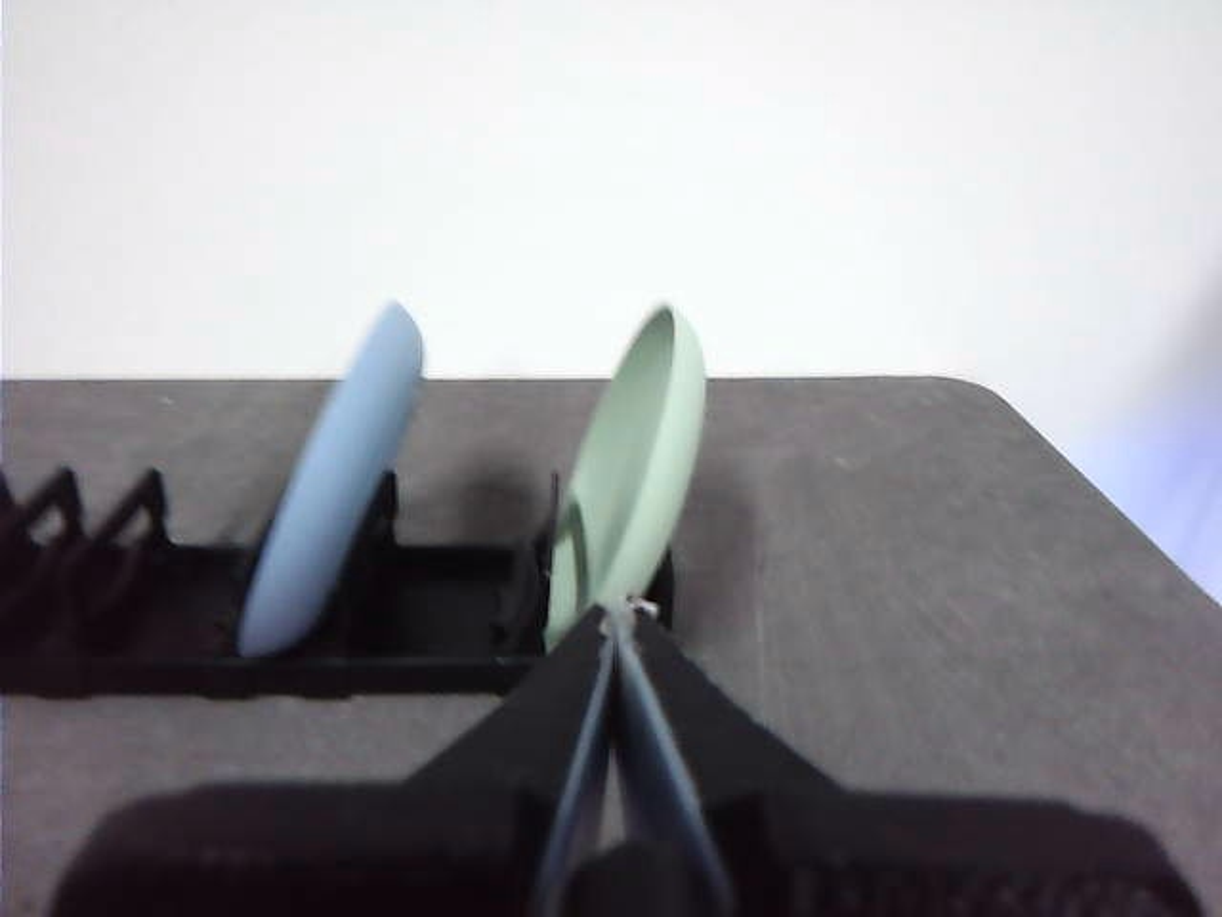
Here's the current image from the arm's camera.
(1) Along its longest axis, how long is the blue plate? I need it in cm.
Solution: roughly 18.0 cm
